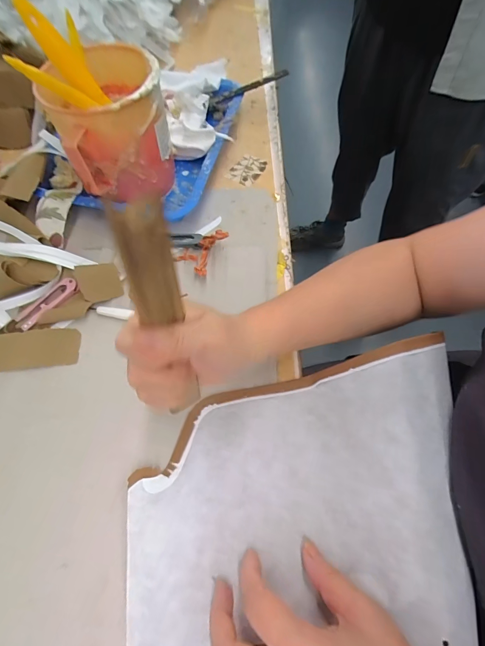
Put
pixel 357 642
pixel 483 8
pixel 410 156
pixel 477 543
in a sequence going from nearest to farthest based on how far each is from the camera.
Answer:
pixel 357 642, pixel 477 543, pixel 483 8, pixel 410 156

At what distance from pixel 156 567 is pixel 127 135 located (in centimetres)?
37.6

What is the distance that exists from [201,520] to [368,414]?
0.513ft

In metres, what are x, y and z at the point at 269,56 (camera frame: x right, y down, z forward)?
(0.045, -0.441, 0.564)

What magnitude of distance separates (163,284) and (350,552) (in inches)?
9.15

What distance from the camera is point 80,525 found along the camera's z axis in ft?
0.87

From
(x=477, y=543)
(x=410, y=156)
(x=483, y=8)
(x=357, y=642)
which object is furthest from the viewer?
(x=410, y=156)

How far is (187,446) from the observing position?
29.2cm

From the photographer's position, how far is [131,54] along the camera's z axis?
14.31 inches

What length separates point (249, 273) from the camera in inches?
14.51

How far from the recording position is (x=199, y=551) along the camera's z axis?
0.26m

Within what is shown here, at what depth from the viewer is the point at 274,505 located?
0.887ft

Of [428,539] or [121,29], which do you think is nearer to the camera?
[428,539]

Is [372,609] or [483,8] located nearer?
[372,609]

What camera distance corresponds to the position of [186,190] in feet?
1.41

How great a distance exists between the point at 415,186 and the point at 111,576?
2.629 ft

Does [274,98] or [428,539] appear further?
[274,98]

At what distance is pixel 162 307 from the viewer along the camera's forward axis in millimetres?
197

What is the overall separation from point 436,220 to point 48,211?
77.5 centimetres

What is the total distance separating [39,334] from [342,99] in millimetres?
797

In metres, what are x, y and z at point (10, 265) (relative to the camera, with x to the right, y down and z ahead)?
(-0.232, -0.058, 0.340)

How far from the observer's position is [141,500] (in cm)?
27.2

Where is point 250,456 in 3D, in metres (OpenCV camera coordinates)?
(0.007, 0.113, 0.287)
